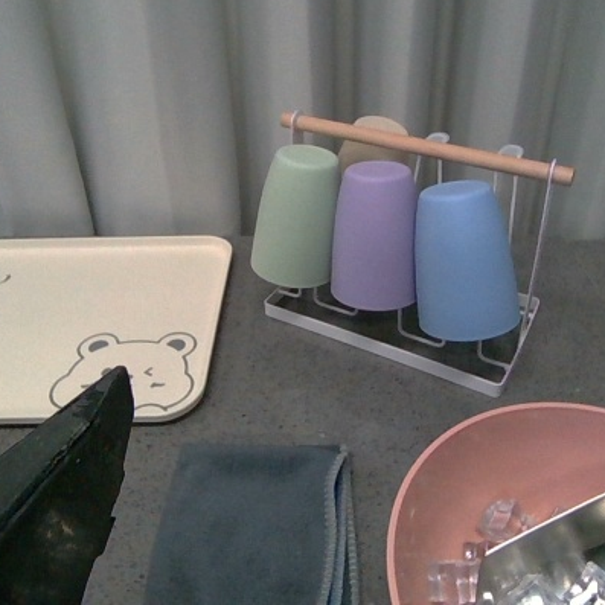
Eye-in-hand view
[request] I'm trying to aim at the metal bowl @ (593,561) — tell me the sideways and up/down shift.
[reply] right 13.6 cm, down 23.2 cm
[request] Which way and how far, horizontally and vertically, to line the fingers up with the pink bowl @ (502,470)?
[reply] right 9.8 cm, down 21.8 cm
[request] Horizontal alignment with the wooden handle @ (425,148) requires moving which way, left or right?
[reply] right
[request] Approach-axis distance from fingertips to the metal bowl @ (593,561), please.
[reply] ~11.6 cm
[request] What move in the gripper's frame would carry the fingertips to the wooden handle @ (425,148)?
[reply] right 8.1 cm, down 11.6 cm, forward 41.2 cm
